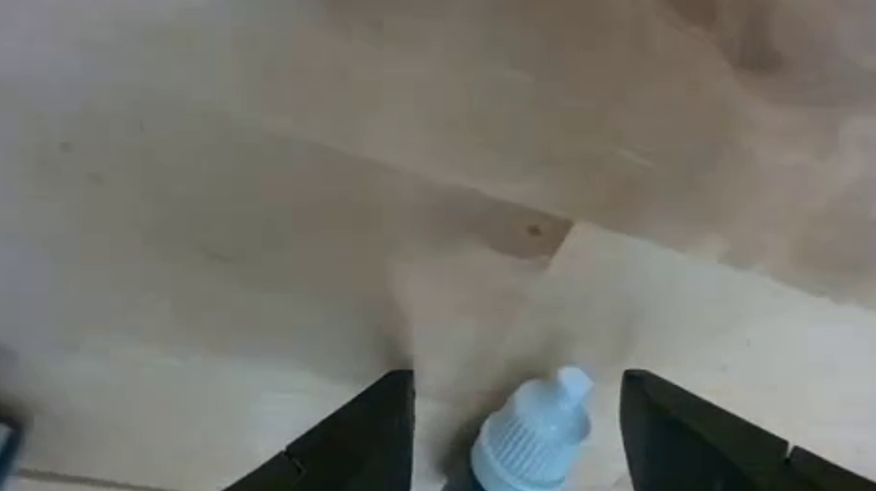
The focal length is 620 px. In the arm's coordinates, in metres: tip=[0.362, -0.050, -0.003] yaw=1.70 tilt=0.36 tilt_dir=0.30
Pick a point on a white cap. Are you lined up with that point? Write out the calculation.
White cap: pixel (535, 433)
Going straight down, the gripper lands at: (530, 404)
Gap right in the image ≈ 0.001 m
Gap up in the image ≈ -0.002 m
Image right, in the arm's axes = (cos(yaw), sin(yaw)) = (cos(1.70), sin(1.70)) = (-0.129, 0.992)
Image up, in the arm's axes = (-sin(yaw), cos(yaw)) = (-0.992, -0.129)
Move = gap right · image right + gap up · image up = 0.001 · (-0.129, 0.992) + (-0.002) · (-0.992, -0.129) = (0.002, 0.001) m
New position = tip + move = (0.362, -0.050) + (0.002, 0.001) = (0.364, -0.049) m
Length of the move = √(0.002² + 0.001²) = 0.002 m
Lined up (within 0.02 m)? 0.002 < 0.02, so yes
